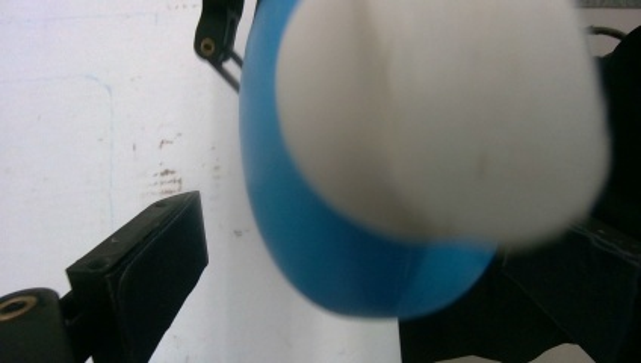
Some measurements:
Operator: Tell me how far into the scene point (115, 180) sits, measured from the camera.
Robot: 35.6 cm
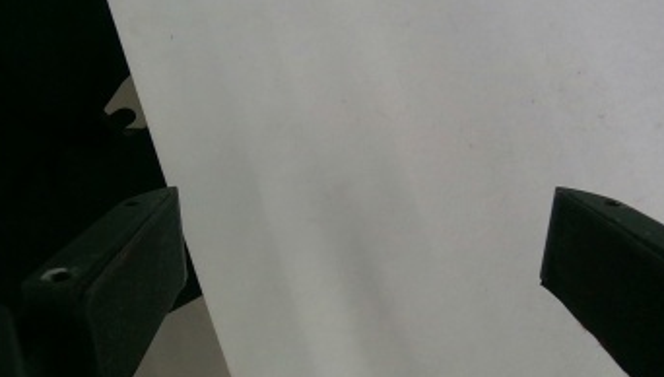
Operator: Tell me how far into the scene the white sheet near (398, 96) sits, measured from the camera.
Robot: 19.9 cm
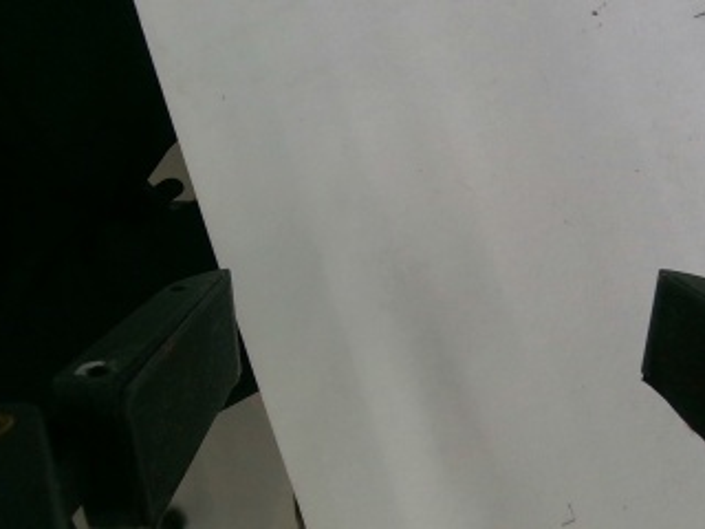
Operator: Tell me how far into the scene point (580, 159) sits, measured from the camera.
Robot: 18.5 cm
